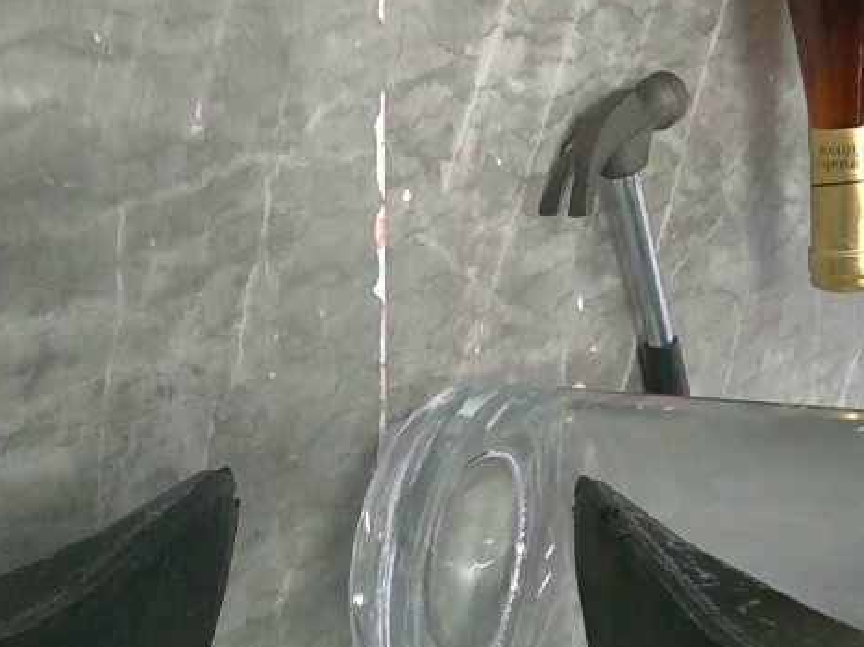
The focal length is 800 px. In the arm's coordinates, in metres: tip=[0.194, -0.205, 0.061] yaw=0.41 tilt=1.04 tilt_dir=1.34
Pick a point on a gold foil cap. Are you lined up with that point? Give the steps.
Gold foil cap: at (850, 152)
Spot straight below the gripper: (253, 452)
Offset right in the image ≈ 0.216 m
Offset up in the image ≈ 0.090 m
Image right, in the arm's axes = (cos(yaw), sin(yaw)) = (cos(0.41), sin(0.41)) = (0.917, 0.399)
Image up, in the arm's axes = (-sin(yaw), cos(yaw)) = (-0.399, 0.917)
Move = offset right × image right + offset up × image up = 0.216 × (0.917, 0.399) + 0.090 × (-0.399, 0.917) = (0.162, 0.169) m
New position = tip + move = (0.194, -0.205) + (0.162, 0.169) = (0.356, -0.036) m
Length of the move = √(0.162² + 0.169²) = 0.234 m
Lined up (within 0.02 m)? 0.234 ≥ 0.02, so no
